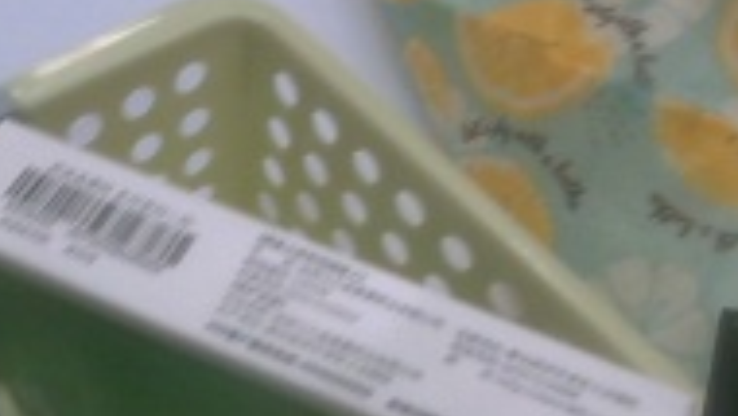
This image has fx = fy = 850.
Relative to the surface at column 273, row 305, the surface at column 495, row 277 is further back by 3.9 cm.
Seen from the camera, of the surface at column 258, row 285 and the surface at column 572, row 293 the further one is the surface at column 572, row 293.
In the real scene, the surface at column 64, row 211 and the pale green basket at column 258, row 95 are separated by 8.0 cm, point to point.
